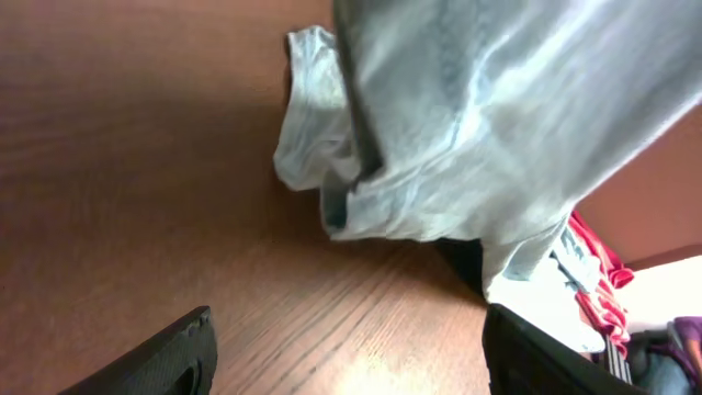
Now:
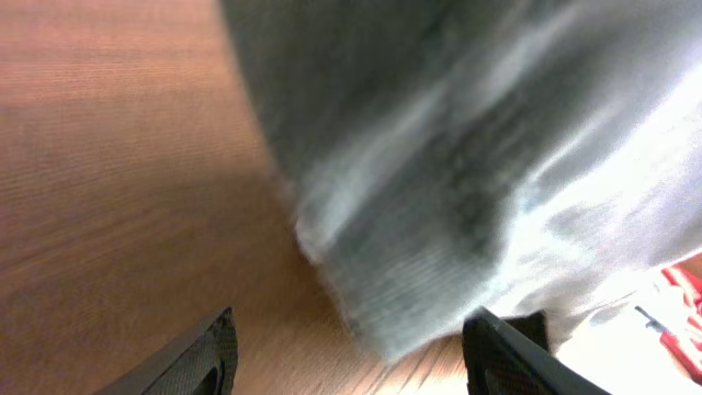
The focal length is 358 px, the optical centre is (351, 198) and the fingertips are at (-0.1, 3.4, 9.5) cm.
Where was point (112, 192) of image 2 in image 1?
[100, 98]
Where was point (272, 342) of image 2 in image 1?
[247, 254]
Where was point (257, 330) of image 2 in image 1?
[233, 242]
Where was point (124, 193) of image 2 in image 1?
[111, 101]
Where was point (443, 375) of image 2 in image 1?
[395, 296]
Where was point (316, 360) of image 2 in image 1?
[286, 274]
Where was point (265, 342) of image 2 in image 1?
[241, 254]
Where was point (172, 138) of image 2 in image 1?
[157, 54]
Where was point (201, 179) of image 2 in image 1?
[185, 98]
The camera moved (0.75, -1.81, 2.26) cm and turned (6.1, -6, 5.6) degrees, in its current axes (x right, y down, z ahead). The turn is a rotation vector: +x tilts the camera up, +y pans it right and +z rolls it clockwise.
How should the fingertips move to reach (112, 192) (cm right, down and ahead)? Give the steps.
Same point in image 1: (100, 98)
Lens distortion: small
Without the rotation = (100, 98) rotated by (-6.1, 6, -5.6) degrees = (150, 164)
Disparity in x = 150 - 112 = 38 px
Pixels from centre = 150 - 351 = -201 px
Depth = (focal length · move right - pixels from centre · move ahead) / disparity = (358 · 0.75 - (-201) · 2.26) / 38 = (268.5 - (-454.26)) / 38 = 722.76 / 38 = 19.0 cm
Right of the camera = (x - centre x) · depth / focal length = (112 - 351) · 19.0 / 358 = -12.7 cm
Down from the camera = (y - centre y) · depth / focal length = (192 - 198) · 19.0 / 358 = -0.3 cm
Offset = (right, down, depth) - fingertips = (-12.7, -0.3, 19.0) - (-0.1, 3.4, 9.5) = (-12.6, -3.7, 9.5) cm
Is that point where the fingertips would close? no
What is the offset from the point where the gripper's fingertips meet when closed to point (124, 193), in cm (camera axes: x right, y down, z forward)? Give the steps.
Same point in image 1: (111, 101)
Lens distortion: small
Without the rotation = (111, 101) rotated by (-6.1, 6, -5.6) degrees = (160, 166)
Disparity in x = 160 - 124 = 36 px
Pixels from centre = 160 - 351 = -191 px
Depth = (focal length · move right - pixels from centre · move ahead) / disparity = (358 · 0.75 - (-191) · 2.26) / 36 = (268.5 - (-431.66)) / 36 = 700.16 / 36 = 19.4 cm
Right of the camera = (x - centre x) · depth / focal length = (124 - 351) · 19.4 / 358 = -12.3 cm
Down from the camera = (y - centre y) · depth / focal length = (193 - 198) · 19.4 / 358 = -0.3 cm
Offset = (right, down, depth) - fingertips = (-12.3, -0.3, 19.4) - (-0.1, 3.4, 9.5) = (-12.2, -3.7, 9.9) cm
Is that point where the fingertips would close? no
